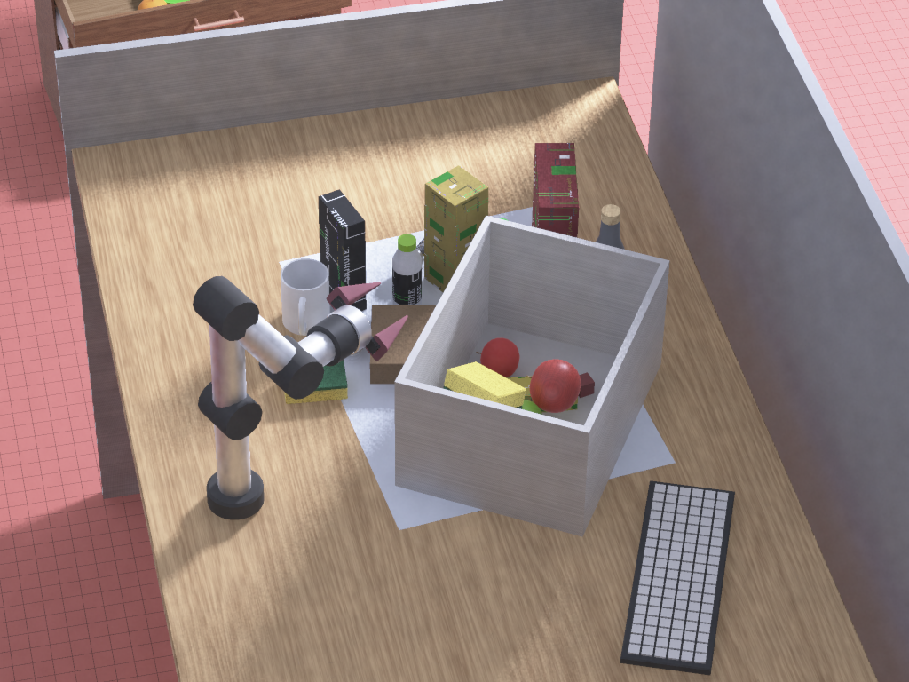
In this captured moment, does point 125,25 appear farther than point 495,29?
Yes

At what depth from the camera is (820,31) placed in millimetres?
6557

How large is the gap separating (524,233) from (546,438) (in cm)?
42.5

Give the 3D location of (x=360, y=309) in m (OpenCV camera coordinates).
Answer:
(-0.152, -0.051, 4.541)

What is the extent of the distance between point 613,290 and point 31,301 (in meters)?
1.854

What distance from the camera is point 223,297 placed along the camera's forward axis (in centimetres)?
393.8

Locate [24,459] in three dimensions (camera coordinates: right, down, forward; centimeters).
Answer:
(-84.6, 23.3, 551.1)

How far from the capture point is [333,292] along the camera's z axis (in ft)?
13.632

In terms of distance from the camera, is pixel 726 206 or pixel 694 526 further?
pixel 726 206

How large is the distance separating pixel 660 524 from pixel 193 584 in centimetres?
70.1

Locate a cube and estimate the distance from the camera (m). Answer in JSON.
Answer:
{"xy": [586, 385], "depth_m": 4.387}

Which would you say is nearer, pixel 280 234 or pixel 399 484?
pixel 399 484

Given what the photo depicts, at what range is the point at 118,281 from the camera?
15.069 ft

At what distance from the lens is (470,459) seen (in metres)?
4.163

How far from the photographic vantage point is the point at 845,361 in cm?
418.9

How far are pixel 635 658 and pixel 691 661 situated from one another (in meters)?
0.081

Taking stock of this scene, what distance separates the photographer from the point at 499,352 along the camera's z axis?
14.389ft

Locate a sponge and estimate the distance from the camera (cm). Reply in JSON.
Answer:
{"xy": [484, 384], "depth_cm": 416.0}

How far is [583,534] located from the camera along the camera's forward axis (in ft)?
13.746
